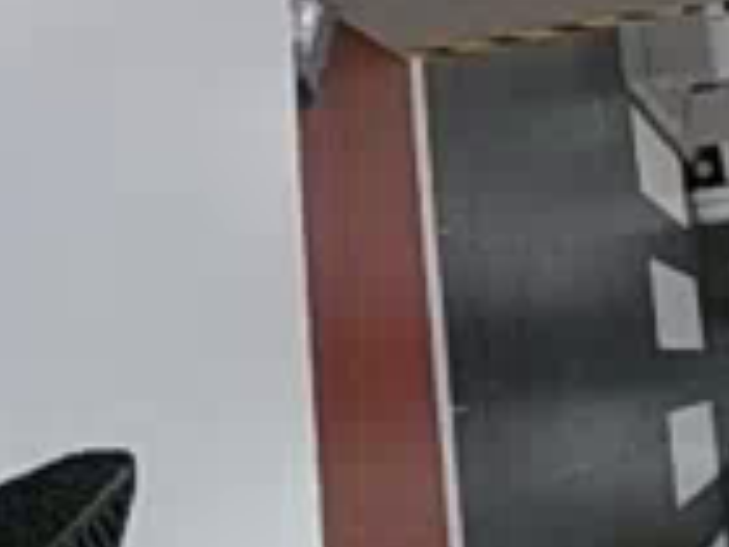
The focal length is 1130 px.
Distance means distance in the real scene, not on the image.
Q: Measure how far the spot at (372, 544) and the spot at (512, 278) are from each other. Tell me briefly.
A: Around 156 cm, point to point.
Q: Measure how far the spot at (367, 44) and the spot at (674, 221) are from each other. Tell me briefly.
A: Around 561 cm, point to point.
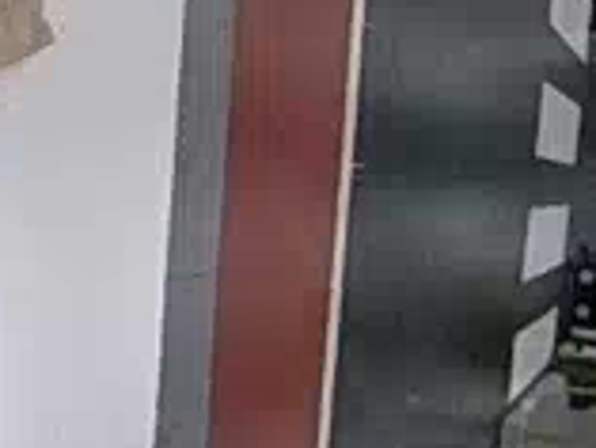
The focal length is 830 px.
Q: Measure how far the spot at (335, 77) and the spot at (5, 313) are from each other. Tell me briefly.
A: Around 256 cm, point to point.
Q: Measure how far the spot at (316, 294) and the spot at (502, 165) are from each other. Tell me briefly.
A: Around 296 cm, point to point.
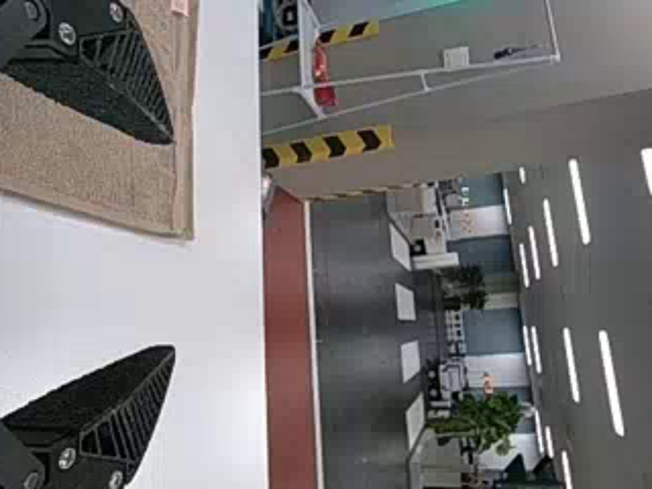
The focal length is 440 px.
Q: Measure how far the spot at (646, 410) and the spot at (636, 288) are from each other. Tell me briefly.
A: Around 127 cm, point to point.
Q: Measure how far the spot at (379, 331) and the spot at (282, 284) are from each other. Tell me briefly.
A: Around 292 cm, point to point.
